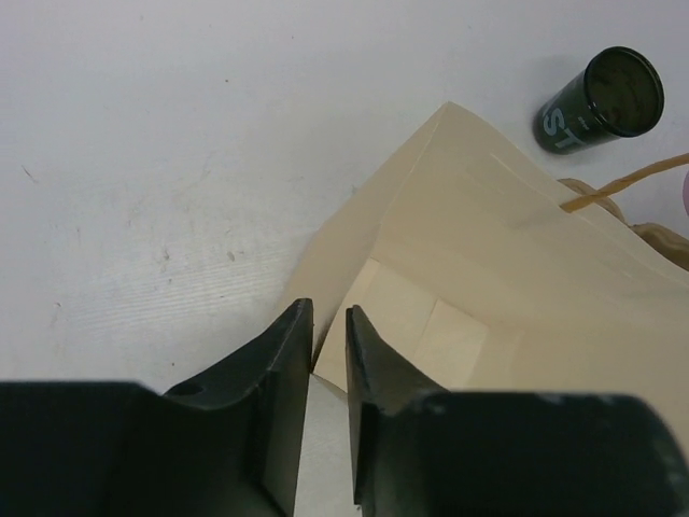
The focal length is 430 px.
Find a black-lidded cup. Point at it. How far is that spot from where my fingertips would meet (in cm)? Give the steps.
Where the fingertips would meet: pixel (328, 312), depth ≈ 14.9 cm
Black-lidded cup: pixel (614, 101), depth ≈ 43.0 cm
Forward = object depth − fingertip depth = 43.0 − 14.9 = 28.1 cm
Right of the fingertips ≈ 28.4 cm
Down from the fingertips ≈ -18.3 cm
Straight-line distance = √(forward² + right² + down²) = √(28.1² + 28.4² + (-18.3)²) = 43.9 cm
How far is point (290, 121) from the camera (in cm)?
42.7
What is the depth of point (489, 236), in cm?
24.0
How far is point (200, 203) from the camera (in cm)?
39.8
